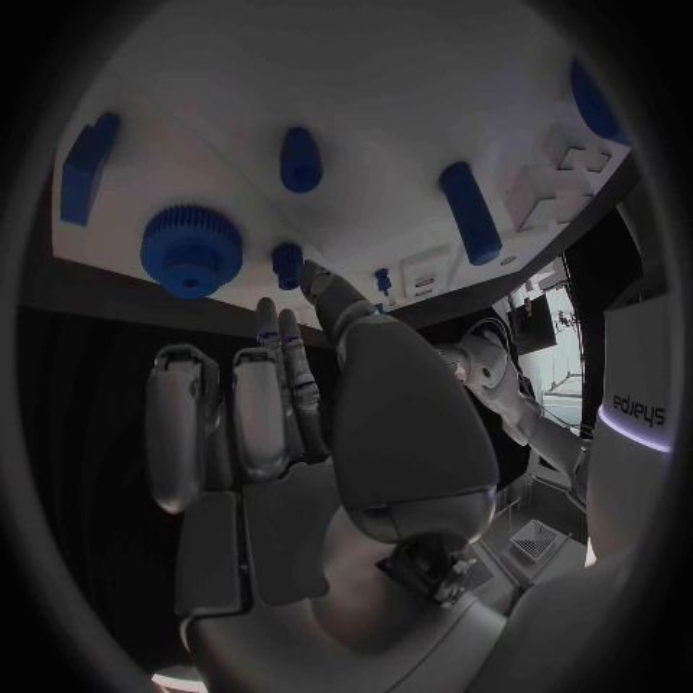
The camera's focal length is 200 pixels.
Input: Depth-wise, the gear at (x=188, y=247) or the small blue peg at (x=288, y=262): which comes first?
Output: That's the gear.
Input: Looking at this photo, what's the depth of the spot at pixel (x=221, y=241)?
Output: About 0.084 meters.
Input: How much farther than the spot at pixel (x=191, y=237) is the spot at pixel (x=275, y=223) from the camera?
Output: About 0.027 meters further away.
